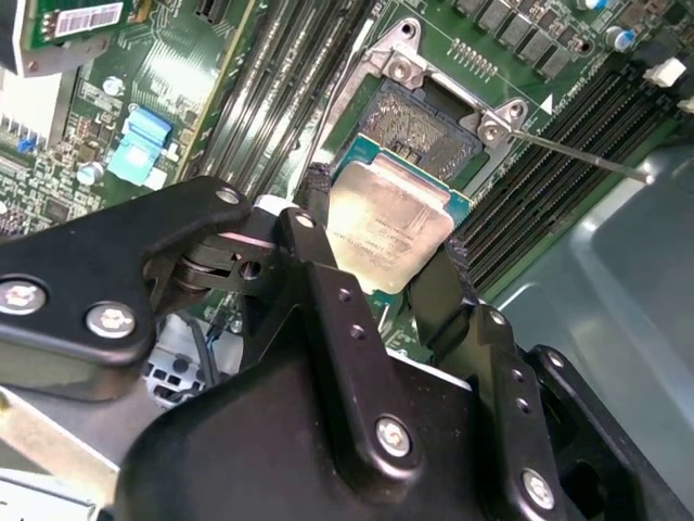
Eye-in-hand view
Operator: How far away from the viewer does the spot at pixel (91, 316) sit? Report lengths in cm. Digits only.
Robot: 6.0
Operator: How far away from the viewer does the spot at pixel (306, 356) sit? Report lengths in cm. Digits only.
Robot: 7.6
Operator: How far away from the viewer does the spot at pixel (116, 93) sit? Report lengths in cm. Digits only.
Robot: 18.0
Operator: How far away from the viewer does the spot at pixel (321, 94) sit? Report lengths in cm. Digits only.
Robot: 17.7
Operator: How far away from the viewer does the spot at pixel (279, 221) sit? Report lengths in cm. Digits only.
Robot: 11.2
